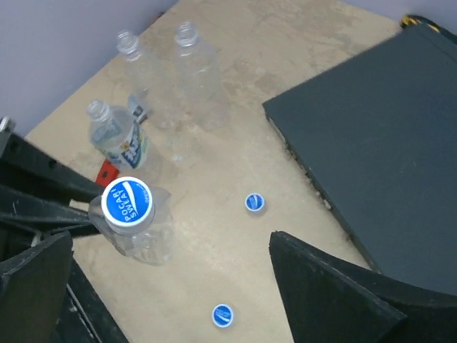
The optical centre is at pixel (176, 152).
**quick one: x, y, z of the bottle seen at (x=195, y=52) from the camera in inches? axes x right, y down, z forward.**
(1.1, -5.6, 19.9)

